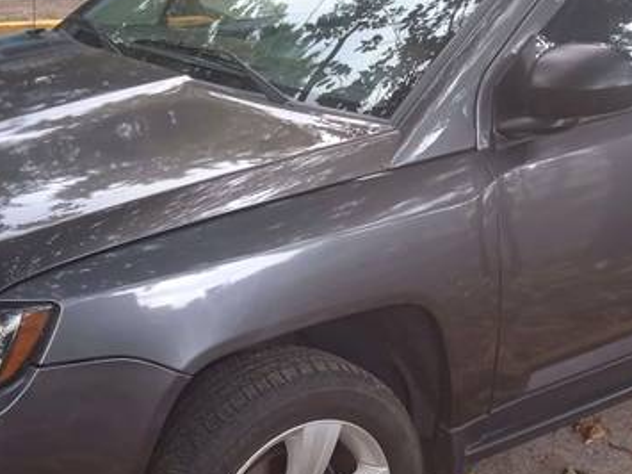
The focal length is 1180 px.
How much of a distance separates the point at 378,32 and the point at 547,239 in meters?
0.68

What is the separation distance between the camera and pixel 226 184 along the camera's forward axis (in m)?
2.52

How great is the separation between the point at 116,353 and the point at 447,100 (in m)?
1.02

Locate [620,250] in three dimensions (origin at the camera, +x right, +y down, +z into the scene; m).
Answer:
(0.81, 0.03, 3.10)

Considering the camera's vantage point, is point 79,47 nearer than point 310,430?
No

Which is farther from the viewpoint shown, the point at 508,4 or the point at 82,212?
the point at 508,4

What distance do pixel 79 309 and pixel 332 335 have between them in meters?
0.73

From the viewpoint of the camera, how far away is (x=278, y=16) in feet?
10.7

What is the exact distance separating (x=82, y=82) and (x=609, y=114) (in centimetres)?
136

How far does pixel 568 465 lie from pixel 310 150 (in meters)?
1.61

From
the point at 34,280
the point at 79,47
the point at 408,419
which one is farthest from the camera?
the point at 79,47

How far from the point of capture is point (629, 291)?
319 cm

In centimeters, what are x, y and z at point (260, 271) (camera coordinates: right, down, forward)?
(-11, 7, 241)

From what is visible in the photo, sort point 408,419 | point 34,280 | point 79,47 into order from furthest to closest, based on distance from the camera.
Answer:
point 79,47 > point 408,419 > point 34,280

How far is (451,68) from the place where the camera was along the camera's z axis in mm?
2831

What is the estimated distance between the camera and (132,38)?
3.51 meters

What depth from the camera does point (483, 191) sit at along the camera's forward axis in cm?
277

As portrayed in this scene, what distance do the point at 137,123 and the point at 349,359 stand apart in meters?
0.74

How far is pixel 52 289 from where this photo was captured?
88.5 inches

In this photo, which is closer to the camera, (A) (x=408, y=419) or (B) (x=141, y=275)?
(B) (x=141, y=275)

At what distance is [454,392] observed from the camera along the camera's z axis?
287 cm

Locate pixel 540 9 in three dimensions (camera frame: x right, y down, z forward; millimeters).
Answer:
(562, -568, 2953)

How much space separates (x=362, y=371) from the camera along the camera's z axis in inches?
105
